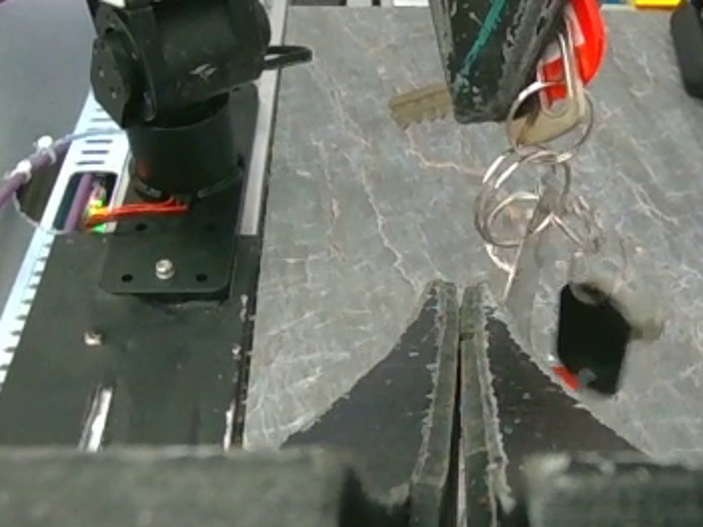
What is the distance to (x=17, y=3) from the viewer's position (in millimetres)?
712

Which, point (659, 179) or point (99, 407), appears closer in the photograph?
point (99, 407)

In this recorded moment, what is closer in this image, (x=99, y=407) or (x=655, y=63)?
(x=99, y=407)

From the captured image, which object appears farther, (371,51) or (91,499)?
(371,51)

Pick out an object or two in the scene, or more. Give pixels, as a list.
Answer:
- black-headed key (593,333)

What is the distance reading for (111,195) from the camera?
1.842ft

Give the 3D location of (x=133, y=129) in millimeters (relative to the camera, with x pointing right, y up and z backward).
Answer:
(-121, 76, -503)

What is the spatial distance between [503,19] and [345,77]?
503 millimetres

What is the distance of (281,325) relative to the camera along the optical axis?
0.48m

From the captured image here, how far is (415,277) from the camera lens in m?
0.51

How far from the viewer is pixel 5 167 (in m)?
0.58

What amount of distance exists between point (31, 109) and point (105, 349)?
0.748ft

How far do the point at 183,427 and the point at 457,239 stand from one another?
193mm

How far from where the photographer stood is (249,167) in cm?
56.9

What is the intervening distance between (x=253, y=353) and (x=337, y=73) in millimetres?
265

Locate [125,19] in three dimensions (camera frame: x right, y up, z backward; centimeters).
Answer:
(-10.9, 12.0, -43.3)

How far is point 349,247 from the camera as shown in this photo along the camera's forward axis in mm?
525

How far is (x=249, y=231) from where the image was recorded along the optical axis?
0.53m
